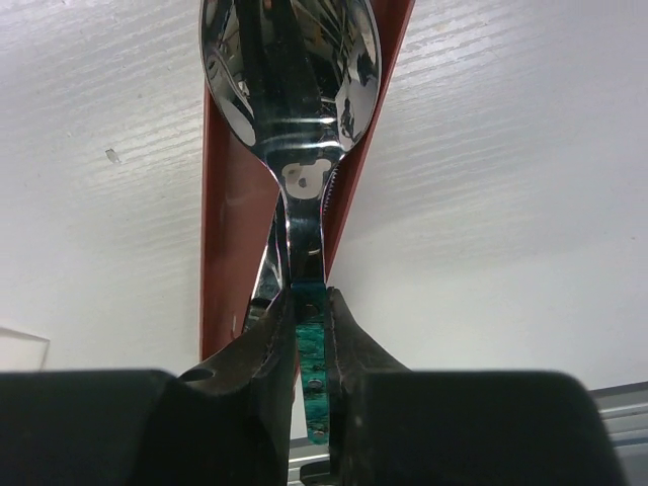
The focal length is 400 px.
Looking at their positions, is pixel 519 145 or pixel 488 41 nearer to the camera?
pixel 488 41

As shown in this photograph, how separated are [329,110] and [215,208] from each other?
6.4 cm

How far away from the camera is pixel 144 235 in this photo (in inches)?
6.20

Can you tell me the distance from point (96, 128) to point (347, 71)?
3.27 inches

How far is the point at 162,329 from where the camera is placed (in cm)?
19.8

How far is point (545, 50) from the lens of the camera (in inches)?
4.64

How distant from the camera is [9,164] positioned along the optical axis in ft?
0.438

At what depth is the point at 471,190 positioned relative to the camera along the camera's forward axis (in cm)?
15.1

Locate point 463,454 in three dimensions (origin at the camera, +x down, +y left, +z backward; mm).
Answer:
(15, -10, -29)

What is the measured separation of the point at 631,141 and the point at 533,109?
42mm

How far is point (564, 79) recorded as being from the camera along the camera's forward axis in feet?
0.407

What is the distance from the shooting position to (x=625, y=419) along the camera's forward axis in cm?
29.4

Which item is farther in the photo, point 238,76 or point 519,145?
point 519,145

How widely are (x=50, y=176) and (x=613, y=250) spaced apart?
229 millimetres

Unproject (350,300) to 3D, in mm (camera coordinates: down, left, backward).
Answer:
(26, -12, -190)

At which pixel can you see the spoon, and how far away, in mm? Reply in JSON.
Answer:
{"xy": [292, 91], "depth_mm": 103}

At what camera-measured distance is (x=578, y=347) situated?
0.230m

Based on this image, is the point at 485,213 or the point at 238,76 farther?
the point at 485,213

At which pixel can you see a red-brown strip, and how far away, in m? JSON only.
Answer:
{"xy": [225, 203], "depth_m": 0.149}
